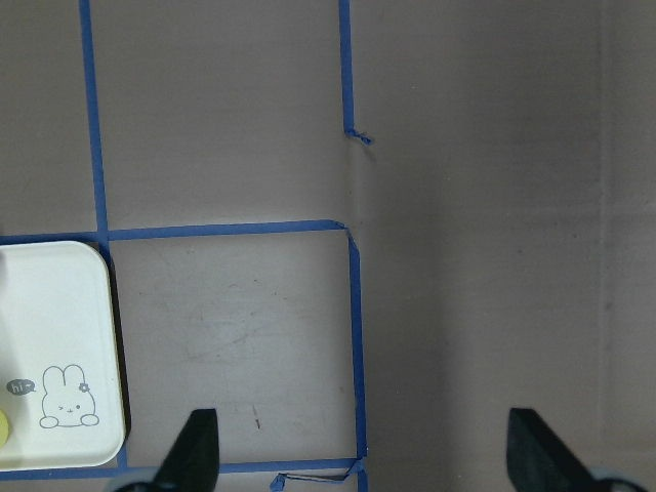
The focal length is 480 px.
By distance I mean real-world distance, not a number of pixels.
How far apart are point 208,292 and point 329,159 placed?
17.3 cm

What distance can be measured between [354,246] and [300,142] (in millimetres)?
110

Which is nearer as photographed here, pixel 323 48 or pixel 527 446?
pixel 527 446

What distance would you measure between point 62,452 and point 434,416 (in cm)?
37.3

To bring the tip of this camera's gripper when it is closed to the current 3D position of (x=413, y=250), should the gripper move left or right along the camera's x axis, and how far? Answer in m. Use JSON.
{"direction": "right", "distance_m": 0.067}

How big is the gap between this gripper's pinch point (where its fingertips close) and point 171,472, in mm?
70

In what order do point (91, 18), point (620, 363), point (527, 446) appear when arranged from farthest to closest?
point (620, 363)
point (91, 18)
point (527, 446)

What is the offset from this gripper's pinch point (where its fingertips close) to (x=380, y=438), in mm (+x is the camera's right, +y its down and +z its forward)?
(38, 132, 313)

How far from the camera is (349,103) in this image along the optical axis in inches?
17.50

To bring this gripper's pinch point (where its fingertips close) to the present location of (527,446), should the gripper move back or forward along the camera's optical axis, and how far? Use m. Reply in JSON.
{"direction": "back", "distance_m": 0.029}

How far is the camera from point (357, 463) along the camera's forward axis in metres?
0.476

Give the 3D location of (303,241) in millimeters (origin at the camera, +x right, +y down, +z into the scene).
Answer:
(-26, -6, 456)

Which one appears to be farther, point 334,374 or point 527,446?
point 334,374

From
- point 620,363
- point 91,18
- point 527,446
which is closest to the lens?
point 527,446

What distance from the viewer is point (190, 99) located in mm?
445

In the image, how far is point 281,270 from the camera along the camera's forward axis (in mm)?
459

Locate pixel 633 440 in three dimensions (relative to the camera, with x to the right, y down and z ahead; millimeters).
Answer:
(304, 193, 474)

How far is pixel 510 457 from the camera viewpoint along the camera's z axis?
144 millimetres

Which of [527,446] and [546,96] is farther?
[546,96]

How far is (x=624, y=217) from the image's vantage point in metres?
0.454

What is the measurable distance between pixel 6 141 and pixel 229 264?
0.239 m

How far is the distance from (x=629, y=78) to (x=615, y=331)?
0.792 ft

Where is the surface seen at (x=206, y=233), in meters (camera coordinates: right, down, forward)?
(-0.119, -0.014, 0.456)

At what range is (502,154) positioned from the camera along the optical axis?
1.472ft

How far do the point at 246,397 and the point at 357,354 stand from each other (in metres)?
0.118

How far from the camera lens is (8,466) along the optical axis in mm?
473

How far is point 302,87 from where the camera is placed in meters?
0.443
